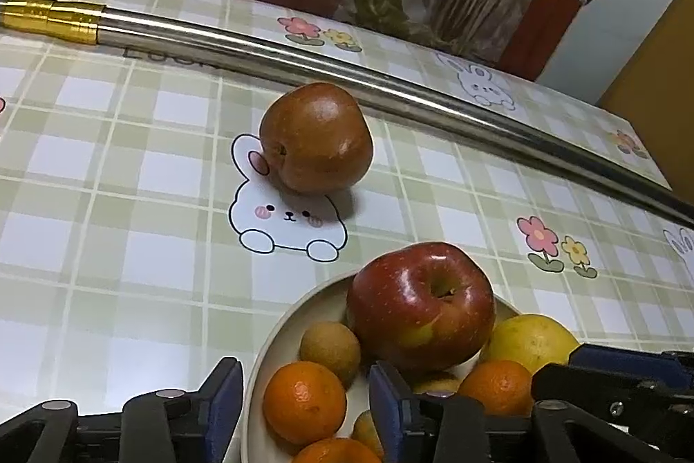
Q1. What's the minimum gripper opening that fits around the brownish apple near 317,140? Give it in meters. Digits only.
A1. 0.063

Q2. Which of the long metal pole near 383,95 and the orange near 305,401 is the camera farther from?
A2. long metal pole

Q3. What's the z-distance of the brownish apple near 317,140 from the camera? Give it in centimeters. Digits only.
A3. 28.1

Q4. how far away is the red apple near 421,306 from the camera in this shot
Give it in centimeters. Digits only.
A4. 21.7

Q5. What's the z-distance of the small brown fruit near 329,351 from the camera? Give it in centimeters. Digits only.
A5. 22.4

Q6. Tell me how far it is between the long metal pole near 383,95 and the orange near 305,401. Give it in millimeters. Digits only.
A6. 270

